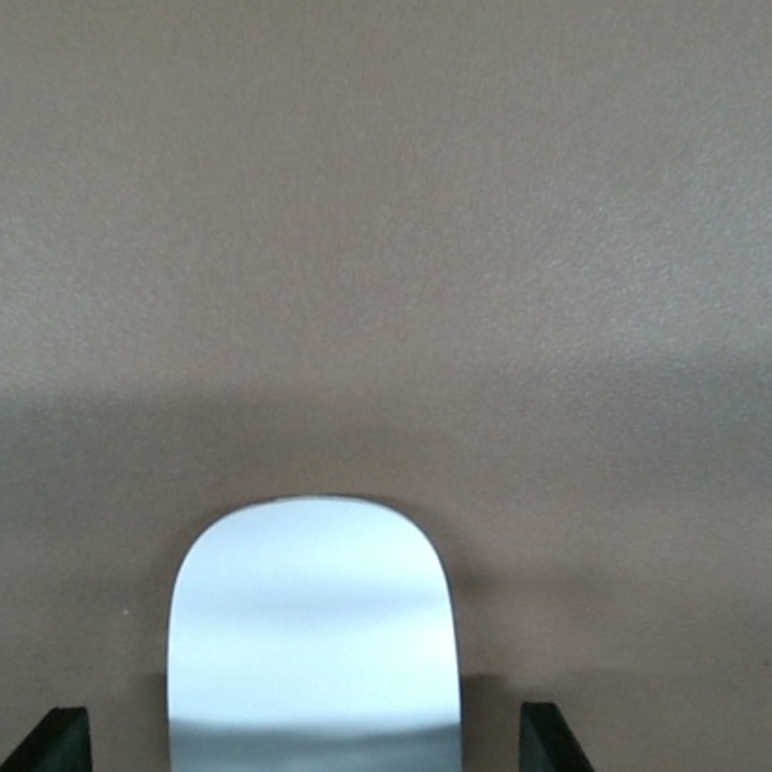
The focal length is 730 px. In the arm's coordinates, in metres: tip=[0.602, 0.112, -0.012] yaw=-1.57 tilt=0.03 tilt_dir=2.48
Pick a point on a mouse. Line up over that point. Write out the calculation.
Mouse: at (311, 681)
Spot straight below the gripper: (308, 719)
Gap right in the image ≈ 0.002 m
Gap up in the image ≈ 0.014 m
Image right, in the arm's axes = (cos(yaw), sin(yaw)) = (cos(-1.57), sin(-1.57)) = (0.001, -1.000)
Image up, in the arm's axes = (-sin(yaw), cos(yaw)) = (1.000, 0.001)
Move = gap right × image right + gap up × image up = 0.002 × (0.001, -1.000) + 0.014 × (1.000, 0.001) = (0.014, -0.002) m
Goal = tip + move = (0.602, 0.112) + (0.014, -0.002) = (0.616, 0.110) m
Length of the move = √(0.014² + (-0.002)²) = 0.014 m
Lined up already (within 0.02 m)? 0.014 < 0.02, so yes
